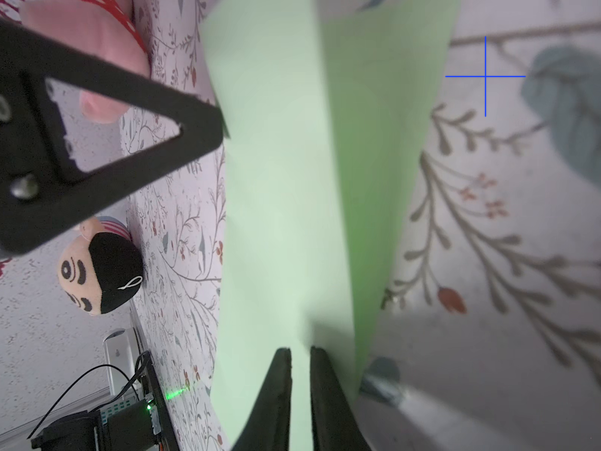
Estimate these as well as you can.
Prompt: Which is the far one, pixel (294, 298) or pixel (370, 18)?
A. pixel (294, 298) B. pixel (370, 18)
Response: A

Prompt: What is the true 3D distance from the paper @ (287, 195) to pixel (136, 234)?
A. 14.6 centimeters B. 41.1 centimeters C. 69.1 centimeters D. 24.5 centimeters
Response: B

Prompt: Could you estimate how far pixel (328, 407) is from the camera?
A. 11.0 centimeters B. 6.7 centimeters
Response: B

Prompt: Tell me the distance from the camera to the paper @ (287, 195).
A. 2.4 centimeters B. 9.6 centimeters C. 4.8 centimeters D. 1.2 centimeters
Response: B

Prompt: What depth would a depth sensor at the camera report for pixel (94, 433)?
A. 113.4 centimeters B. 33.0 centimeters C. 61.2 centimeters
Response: B

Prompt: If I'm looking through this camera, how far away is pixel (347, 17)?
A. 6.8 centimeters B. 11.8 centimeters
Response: A

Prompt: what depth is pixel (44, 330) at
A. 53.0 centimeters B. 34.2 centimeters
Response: A

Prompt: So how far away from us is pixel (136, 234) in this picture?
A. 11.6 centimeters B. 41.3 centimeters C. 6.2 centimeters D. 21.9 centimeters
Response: B

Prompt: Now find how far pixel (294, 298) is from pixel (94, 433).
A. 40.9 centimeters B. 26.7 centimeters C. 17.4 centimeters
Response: A

